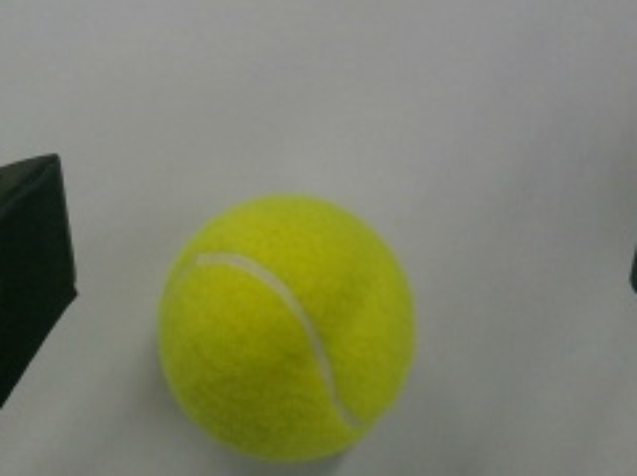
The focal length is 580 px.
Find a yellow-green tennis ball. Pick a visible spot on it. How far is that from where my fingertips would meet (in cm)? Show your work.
Where the fingertips would meet: pixel (342, 177), depth ≈ 11.2 cm
Yellow-green tennis ball: pixel (284, 308), depth ≈ 12.3 cm
Forward = object depth - fingertip depth = 12.3 - 11.2 = 1.1 cm
Right of the fingertips ≈ -1.1 cm
Down from the fingertips ≈ 2.8 cm
Total distance = √(forward² + right² + down²) = √(1.1² + (-1.1)² + 2.8²) = 3.2 cm
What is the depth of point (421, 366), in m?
0.191
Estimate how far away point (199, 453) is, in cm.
16.5
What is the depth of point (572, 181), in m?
0.238
